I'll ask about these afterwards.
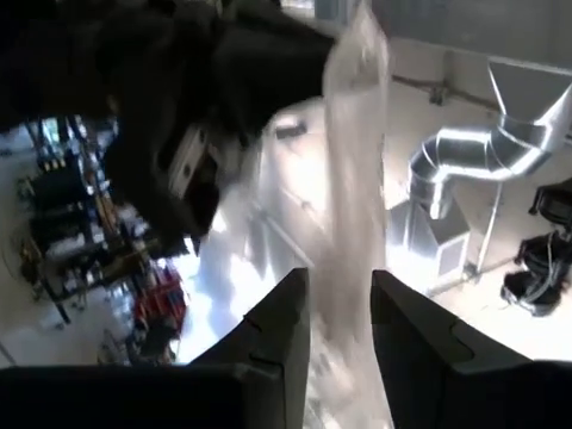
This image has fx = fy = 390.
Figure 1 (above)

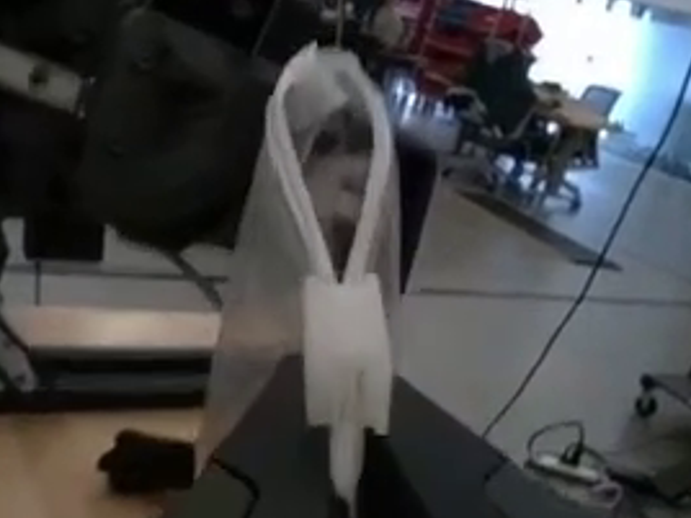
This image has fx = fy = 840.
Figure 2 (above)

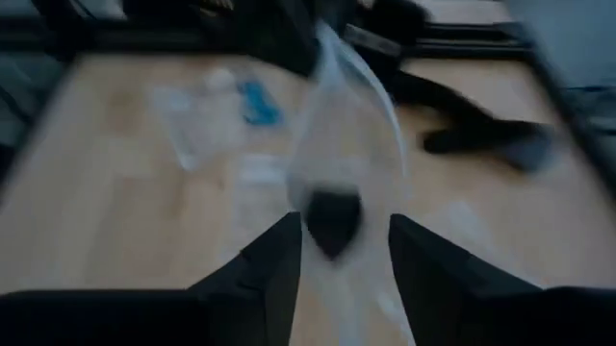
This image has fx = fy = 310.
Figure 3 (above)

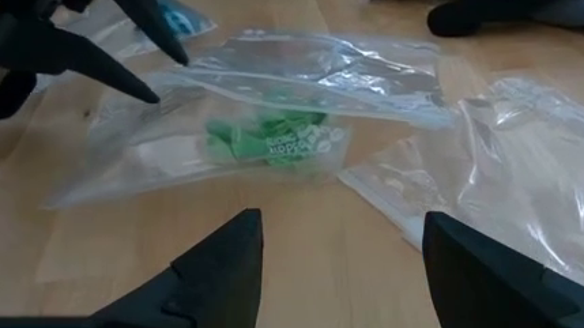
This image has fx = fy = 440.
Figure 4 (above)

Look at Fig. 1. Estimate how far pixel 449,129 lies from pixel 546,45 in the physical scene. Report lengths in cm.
79
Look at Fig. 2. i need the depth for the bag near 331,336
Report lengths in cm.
10
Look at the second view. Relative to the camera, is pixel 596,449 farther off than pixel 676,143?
No
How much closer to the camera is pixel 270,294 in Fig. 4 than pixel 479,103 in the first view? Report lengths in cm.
205
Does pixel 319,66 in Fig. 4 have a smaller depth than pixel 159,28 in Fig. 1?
No
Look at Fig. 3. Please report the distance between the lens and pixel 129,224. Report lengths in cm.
34
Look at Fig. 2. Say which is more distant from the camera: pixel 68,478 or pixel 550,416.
pixel 550,416
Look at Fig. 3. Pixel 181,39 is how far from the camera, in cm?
49
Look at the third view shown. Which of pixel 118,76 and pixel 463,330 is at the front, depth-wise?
pixel 463,330
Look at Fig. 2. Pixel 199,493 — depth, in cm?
7
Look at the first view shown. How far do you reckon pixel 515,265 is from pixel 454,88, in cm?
112
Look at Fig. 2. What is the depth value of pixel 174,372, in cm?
71
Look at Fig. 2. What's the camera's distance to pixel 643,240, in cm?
517
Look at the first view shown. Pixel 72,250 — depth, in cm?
396
